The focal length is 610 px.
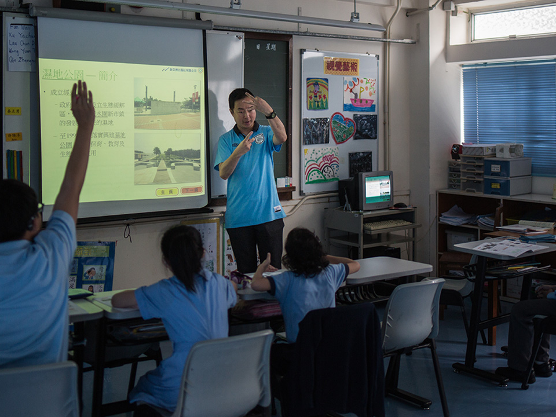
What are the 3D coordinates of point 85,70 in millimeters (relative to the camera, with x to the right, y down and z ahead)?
(-1352, -966, 4265)

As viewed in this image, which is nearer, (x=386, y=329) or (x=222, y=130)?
(x=386, y=329)

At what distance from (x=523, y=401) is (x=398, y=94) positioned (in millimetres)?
3550

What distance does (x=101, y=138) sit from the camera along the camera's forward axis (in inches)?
173

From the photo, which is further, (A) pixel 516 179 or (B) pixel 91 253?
(A) pixel 516 179

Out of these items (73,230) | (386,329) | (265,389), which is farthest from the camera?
(386,329)

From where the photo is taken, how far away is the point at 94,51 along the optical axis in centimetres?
429

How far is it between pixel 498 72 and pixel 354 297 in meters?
3.68

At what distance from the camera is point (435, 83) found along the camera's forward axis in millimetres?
6149

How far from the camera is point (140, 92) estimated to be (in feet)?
14.8

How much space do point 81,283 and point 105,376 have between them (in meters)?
0.85

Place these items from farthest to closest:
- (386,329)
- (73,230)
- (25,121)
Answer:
(25,121) → (386,329) → (73,230)

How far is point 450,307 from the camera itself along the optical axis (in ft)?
18.1

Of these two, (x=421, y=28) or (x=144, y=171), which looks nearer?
(x=144, y=171)

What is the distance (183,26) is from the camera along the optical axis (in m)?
4.60

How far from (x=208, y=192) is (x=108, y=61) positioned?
126 cm

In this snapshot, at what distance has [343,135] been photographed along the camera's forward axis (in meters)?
5.82

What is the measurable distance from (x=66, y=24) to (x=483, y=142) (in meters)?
4.20

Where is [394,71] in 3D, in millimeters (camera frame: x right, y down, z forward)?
(1171, -1382, 6167)

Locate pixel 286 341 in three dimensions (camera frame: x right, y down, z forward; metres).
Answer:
(0.04, 0.67, 3.07)

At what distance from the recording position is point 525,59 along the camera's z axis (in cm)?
582

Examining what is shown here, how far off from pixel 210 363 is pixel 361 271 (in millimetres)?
1356

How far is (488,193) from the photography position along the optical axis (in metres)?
5.75
